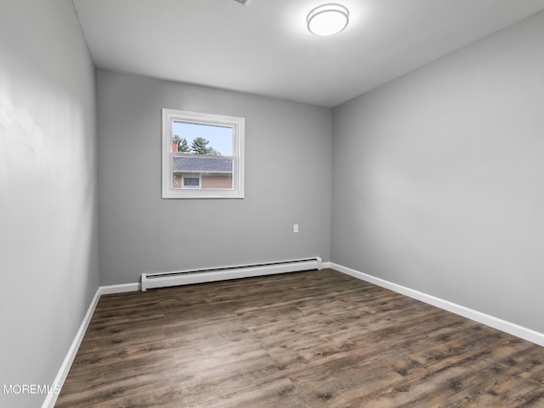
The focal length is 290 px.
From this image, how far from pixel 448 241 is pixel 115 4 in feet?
11.5

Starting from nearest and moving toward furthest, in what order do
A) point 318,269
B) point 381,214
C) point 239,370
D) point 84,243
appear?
1. point 239,370
2. point 84,243
3. point 381,214
4. point 318,269

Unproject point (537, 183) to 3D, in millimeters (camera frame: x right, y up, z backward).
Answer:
(2029, 153, -2209)

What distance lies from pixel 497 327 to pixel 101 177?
4.10m

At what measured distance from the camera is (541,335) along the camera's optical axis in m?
2.17

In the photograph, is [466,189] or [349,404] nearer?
[349,404]

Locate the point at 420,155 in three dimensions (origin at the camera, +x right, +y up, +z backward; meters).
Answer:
(1.59, 0.53, -3.11)

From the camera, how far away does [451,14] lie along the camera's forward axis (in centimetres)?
222

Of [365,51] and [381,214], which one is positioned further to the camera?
[381,214]

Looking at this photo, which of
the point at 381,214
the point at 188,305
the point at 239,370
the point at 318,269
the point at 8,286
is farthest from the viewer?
the point at 318,269

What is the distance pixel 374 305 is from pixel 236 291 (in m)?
1.51

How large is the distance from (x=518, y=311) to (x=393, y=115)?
228cm

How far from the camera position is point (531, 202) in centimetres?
225

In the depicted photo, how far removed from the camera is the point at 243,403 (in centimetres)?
151

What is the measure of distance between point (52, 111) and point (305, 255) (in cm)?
351

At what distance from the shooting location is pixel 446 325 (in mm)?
2487

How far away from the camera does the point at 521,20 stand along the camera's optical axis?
2.29 m

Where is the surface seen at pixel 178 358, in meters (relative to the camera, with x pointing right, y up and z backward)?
(-0.63, -1.04, -1.93)

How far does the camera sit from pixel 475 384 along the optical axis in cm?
169

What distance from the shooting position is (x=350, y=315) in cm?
268

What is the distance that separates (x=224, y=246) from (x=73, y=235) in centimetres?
199

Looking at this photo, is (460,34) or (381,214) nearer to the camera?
(460,34)

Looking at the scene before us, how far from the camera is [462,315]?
2.68 meters
